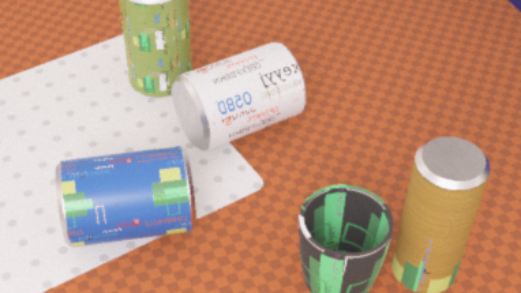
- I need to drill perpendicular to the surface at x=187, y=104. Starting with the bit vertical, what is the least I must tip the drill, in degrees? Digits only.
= 89
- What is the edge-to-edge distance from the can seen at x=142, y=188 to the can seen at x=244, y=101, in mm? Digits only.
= 34
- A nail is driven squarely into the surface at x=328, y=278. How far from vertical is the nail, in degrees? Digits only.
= 84
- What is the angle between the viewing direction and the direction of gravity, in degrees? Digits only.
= 45
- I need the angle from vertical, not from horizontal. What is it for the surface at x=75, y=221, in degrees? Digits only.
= 24
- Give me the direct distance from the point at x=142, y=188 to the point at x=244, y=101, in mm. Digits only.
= 142
